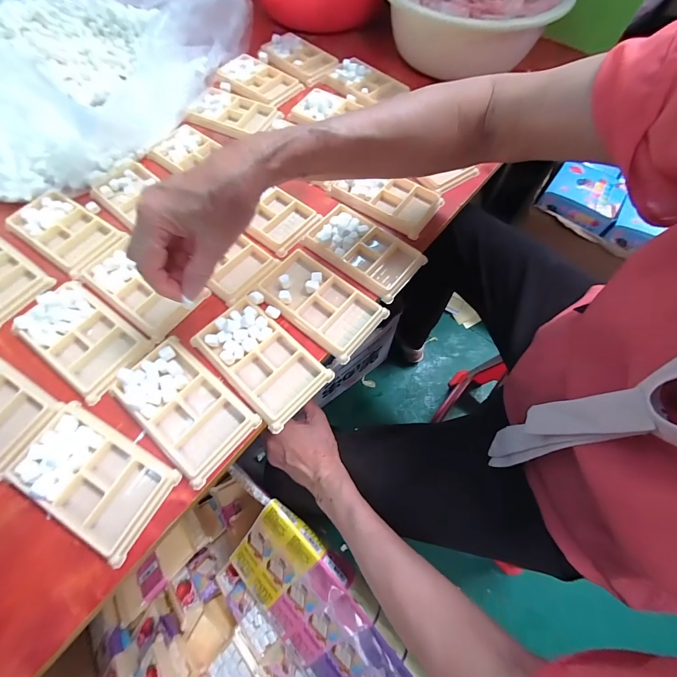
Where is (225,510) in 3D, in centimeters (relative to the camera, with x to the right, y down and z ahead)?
(-19.1, 29.0, 55.5)

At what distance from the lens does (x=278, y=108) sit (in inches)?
20.17

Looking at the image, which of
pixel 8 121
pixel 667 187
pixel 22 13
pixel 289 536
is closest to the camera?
pixel 667 187

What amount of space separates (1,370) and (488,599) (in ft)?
2.799

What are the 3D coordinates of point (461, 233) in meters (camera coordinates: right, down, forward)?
(0.216, -0.184, 0.575)

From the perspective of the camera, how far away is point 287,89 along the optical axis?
0.521m

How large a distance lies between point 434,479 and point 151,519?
32.1cm

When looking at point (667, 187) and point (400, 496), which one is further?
point (400, 496)

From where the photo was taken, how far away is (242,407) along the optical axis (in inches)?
12.31

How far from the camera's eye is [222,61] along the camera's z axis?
537 mm

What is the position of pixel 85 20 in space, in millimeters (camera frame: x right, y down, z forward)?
(-398, -500, 515)

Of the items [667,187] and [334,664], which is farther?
[334,664]

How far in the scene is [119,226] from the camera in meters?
0.424

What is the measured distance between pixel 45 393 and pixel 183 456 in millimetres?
159

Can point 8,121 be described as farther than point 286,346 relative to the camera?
Yes

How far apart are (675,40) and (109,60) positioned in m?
0.707

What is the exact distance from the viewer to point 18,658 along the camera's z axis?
24.5 cm

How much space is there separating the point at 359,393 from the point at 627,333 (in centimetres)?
81.8

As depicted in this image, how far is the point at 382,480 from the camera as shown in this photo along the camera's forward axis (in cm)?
42.5

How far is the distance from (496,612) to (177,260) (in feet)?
2.655

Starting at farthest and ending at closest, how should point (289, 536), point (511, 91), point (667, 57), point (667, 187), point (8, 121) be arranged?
1. point (8, 121)
2. point (289, 536)
3. point (511, 91)
4. point (667, 187)
5. point (667, 57)

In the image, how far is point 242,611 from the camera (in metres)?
0.466

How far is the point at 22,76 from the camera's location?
0.471 metres
